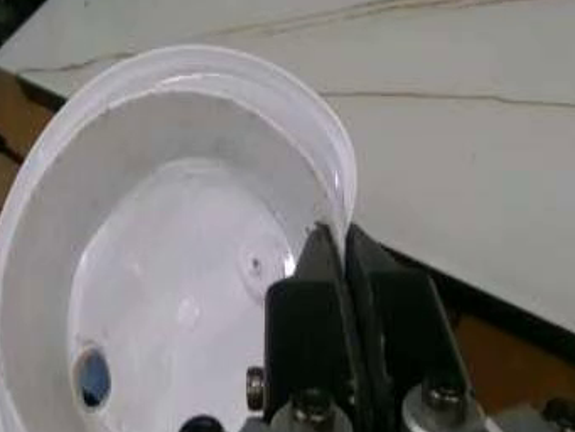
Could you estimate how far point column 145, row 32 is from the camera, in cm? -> The distance from the camera to point column 145, row 32 is 54.1 centimeters.
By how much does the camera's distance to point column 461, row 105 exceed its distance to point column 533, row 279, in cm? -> Subtracting the depth of point column 533, row 279 from that of point column 461, row 105 gives 8.0 centimeters.
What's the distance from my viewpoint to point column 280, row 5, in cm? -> From the lens, point column 280, row 5 is about 47.8 centimeters away.
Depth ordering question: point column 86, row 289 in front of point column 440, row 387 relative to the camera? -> No
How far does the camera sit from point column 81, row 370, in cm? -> Point column 81, row 370 has a depth from the camera of 16.3 centimeters.
